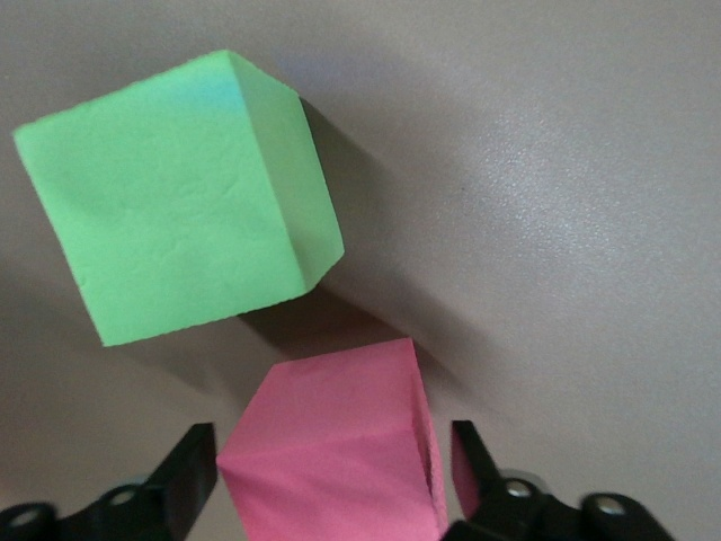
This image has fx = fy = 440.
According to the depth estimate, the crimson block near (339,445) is 114 millimetres from the camera.
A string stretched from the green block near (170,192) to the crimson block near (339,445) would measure 76 millimetres.
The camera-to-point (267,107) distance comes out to 112 millimetres.
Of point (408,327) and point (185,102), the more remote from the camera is point (408,327).
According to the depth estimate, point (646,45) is 136 millimetres from the camera.
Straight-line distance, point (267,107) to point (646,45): 120 millimetres.
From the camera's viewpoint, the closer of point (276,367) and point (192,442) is point (192,442).
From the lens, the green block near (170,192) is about 102 millimetres away.
